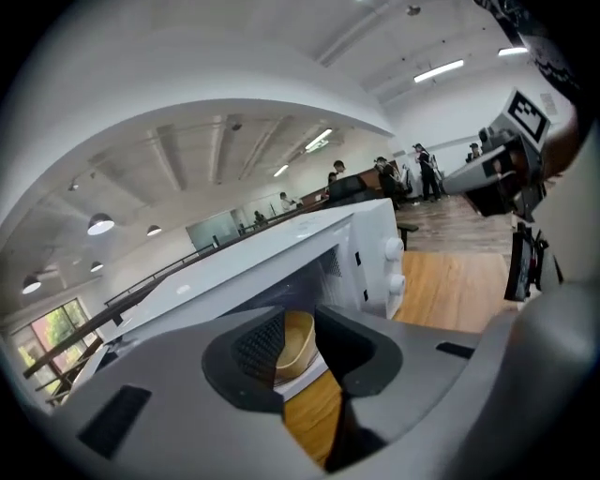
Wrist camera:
How far does the camera sit from the spot at pixel <236, 135>? Report lengths in meters. No need to be exact.
3.1

Which one is closer to the lens, the spot at pixel <338, 205> or the spot at pixel <207, 151>, in this image?
spot at pixel <338, 205>

Distance from camera to the spot at pixel <287, 122>: does it exceed 1.7 m?
Yep.

What's the distance between the spot at pixel <287, 122> and the spot at pixel <236, 135>? Report lengths in meters. No need to be exact.
1.4

